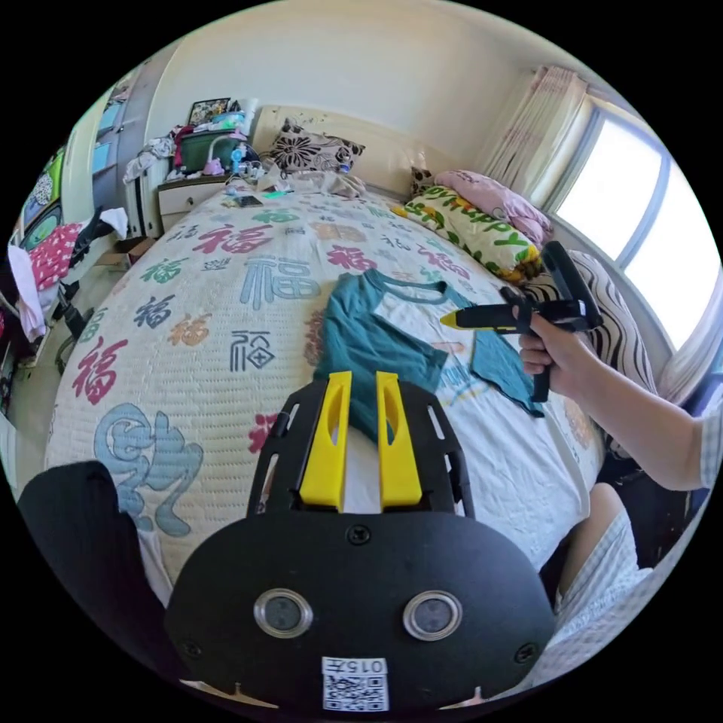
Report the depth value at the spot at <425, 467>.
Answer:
About 0.069 m from the camera.
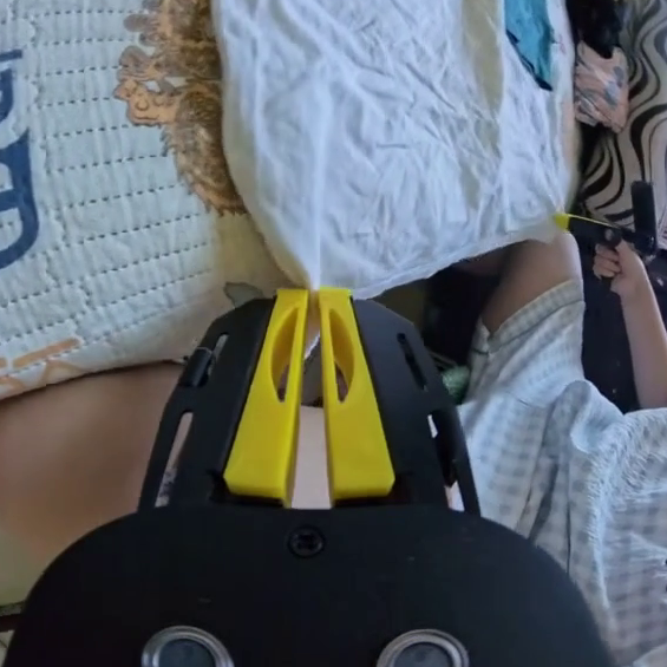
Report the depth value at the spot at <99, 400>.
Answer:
About 0.120 m from the camera.
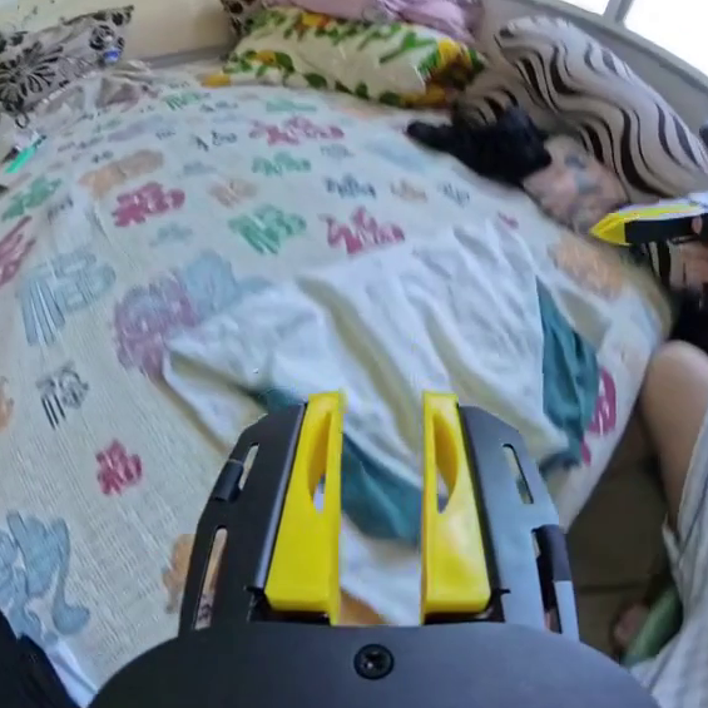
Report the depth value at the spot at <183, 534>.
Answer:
About 0.246 m from the camera.
